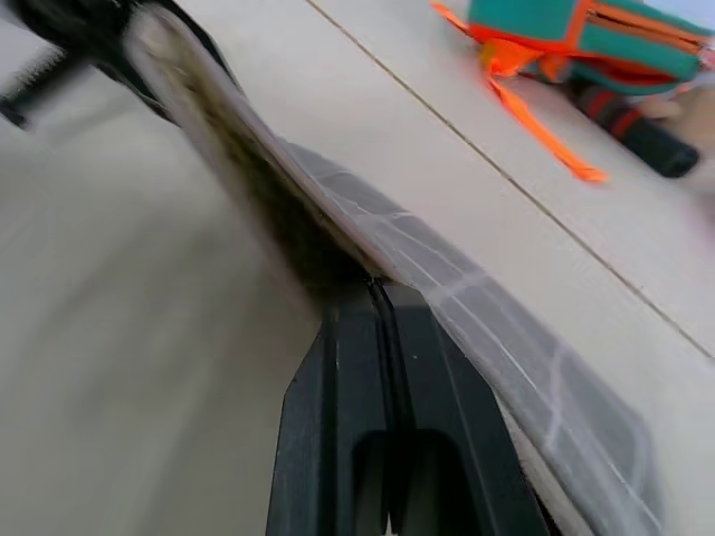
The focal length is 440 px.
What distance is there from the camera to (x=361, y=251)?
9.7cm

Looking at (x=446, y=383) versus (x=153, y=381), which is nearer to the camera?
(x=446, y=383)

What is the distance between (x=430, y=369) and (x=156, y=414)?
11.1 centimetres

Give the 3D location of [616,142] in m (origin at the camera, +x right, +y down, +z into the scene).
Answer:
(0.256, -0.123, 0.423)

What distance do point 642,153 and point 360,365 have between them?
463mm

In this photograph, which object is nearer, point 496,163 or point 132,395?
point 132,395

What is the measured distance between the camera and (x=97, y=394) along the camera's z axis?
0.462ft

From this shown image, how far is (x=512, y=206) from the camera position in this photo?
29.2cm

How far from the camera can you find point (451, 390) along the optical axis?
0.204 ft

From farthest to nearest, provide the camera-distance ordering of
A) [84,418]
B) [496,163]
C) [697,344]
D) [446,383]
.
1. [496,163]
2. [697,344]
3. [84,418]
4. [446,383]

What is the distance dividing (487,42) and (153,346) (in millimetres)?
426

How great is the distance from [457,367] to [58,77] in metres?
0.207

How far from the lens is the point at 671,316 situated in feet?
0.800

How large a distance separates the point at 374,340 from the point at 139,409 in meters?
0.107

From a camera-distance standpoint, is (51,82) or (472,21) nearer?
(51,82)

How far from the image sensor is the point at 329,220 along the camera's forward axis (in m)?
0.100

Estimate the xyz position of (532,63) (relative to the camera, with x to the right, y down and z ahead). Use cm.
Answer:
(18.6, -21.3, 45.1)

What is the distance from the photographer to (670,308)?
0.248 m

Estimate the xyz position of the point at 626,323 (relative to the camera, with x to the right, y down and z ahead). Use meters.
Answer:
(0.143, 0.029, 0.228)

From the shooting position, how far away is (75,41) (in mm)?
173

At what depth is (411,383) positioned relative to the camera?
0.202 feet

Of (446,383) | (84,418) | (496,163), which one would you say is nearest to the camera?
(446,383)

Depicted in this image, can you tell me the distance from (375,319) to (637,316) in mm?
222
